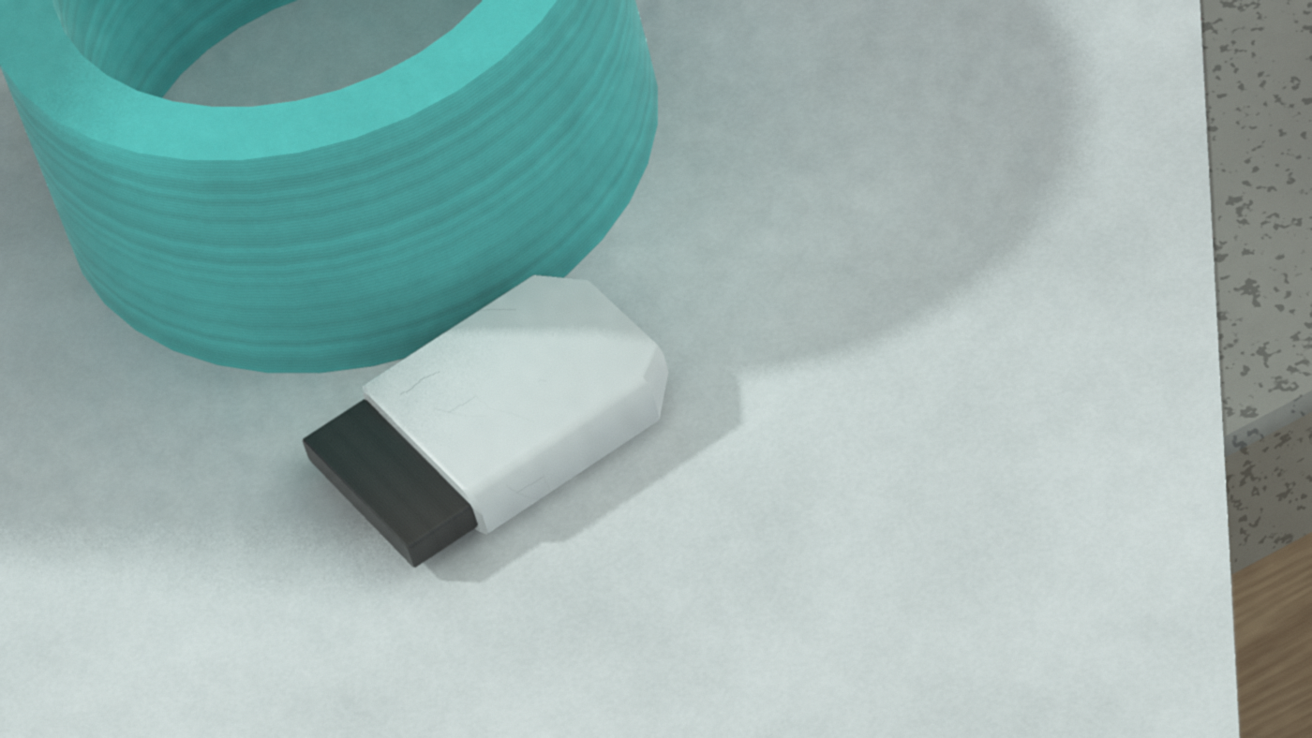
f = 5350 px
(1) I want to know how far the surface at (116, 233) is from the plug @ (493, 415).
Solution: About 0.067 m.
(2) I want to know how far the surface at (257, 266) is from the surface at (274, 345).
Solution: About 0.018 m.
(3) I want to know how far the surface at (662, 31) is from the surface at (1212, 697).
Solution: About 0.169 m.
